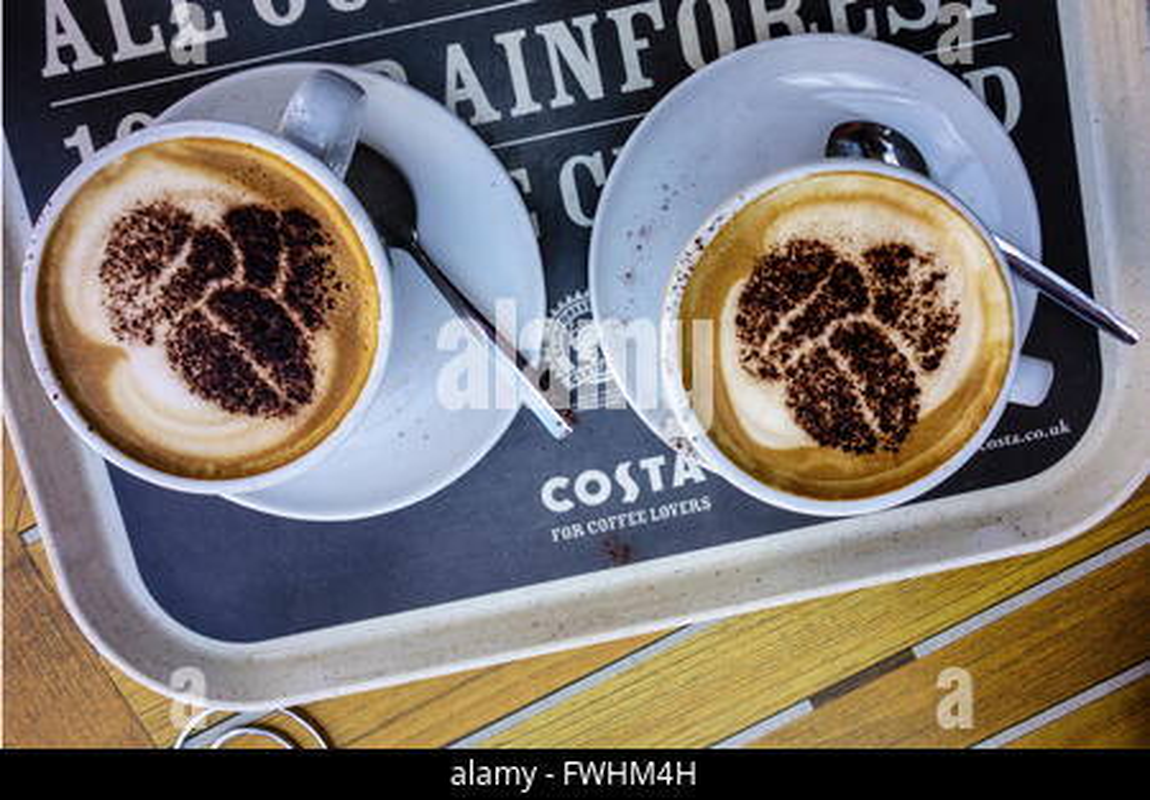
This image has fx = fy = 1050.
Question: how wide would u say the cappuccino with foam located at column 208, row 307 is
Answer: 10 cm.

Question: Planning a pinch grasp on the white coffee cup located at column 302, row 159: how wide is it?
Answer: 11 cm.

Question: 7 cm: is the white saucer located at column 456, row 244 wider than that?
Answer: Yes.

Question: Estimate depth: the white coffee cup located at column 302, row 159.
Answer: 31 cm.

